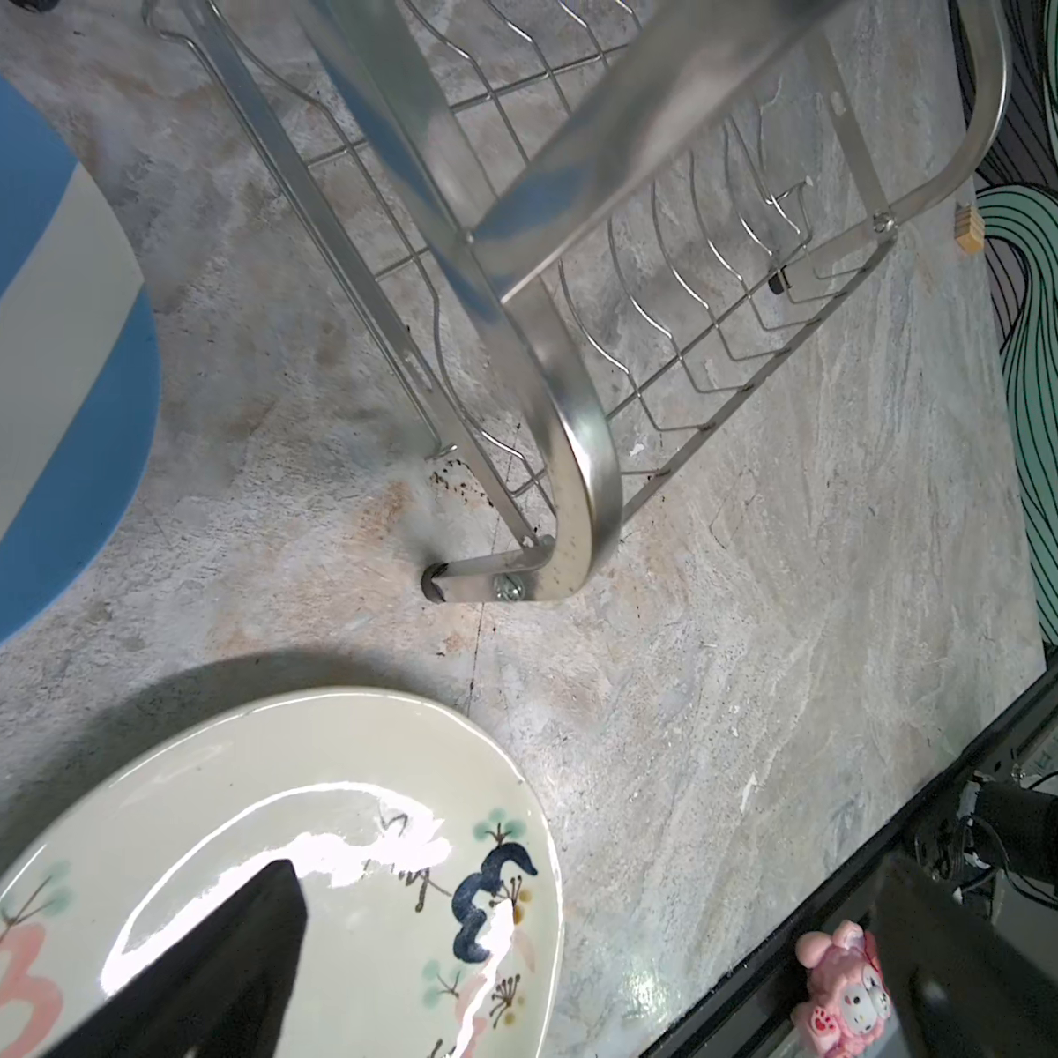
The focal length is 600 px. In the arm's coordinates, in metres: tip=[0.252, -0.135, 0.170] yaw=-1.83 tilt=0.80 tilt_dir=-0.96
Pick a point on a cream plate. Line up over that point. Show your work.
Cream plate: at (356, 784)
Going straight down, the gripper lands at: (356, 737)
Offset right in the picture ≈ 0.003 m
Offset up in the picture ≈ -0.018 m
Picture right, in the arm's axes = (cos(yaw), sin(yaw)) = (cos(-1.83), sin(-1.83)) = (-0.256, -0.967)
Picture up, in the arm's axes = (-sin(yaw), cos(yaw)) = (0.967, -0.256)
Move = offset right * picture right + offset up * picture up = 0.003 * (-0.256, -0.967) + (-0.018) * (0.967, -0.256) = (-0.018, 0.002) m
Target = tip + move = (0.252, -0.135) + (-0.018, 0.002) = (0.234, -0.133) m
Length of the move = sqrt((-0.018)^2 + 0.002^2) = 0.018 m
Lined up to begin with (within 0.02 m)? 0.018 < 0.02, so yes
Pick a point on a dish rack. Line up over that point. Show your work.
Dish rack: at (638, 277)
Going straight down, the gripper lands at: (356, 737)
Offset right in the picture ≈ 0.146 m
Offset up in the picture ≈ 0.219 m
Picture right, in the arm's axes = (cos(yaw), sin(yaw)) = (cos(-1.83), sin(-1.83)) = (-0.256, -0.967)
Picture up, in the arm's axes = (-sin(yaw), cos(yaw)) = (0.967, -0.256)
Move = offset right * picture right + offset up * picture up = 0.146 * (-0.256, -0.967) + 0.219 * (0.967, -0.256) = (0.174, -0.197) m
Target = tip + move = (0.252, -0.135) + (0.174, -0.197) = (0.426, -0.332) m
Length of the move = sqrt(0.174^2 + (-0.197)^2) = 0.263 m
Lined up to begin with (within 0.02 m)? 0.263 >= 0.02, so no
